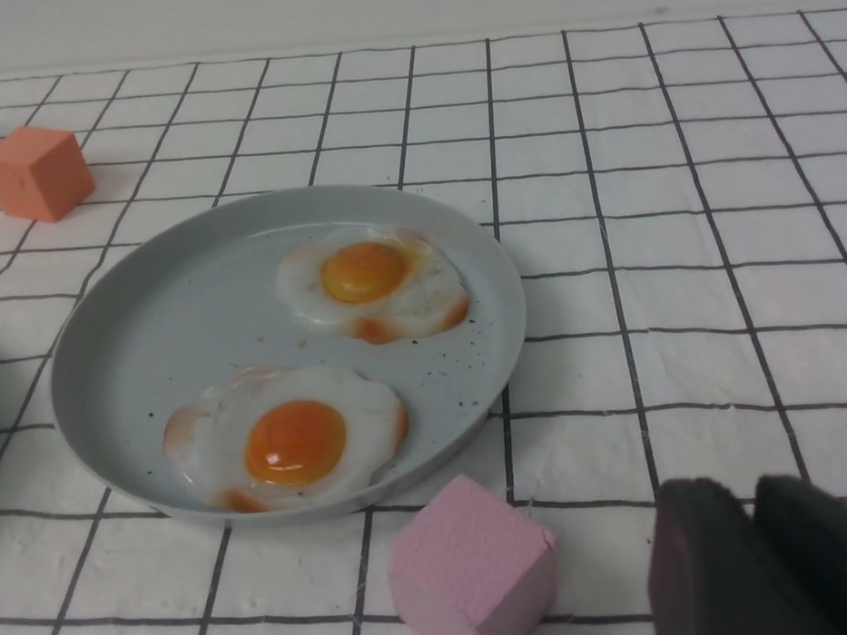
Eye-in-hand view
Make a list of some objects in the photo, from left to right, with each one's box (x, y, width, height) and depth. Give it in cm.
gray plate: [51, 187, 475, 339]; 36.7 cm
fried egg: [163, 366, 245, 147]; 29.4 cm
fried egg: [276, 226, 192, 118]; 35.0 cm

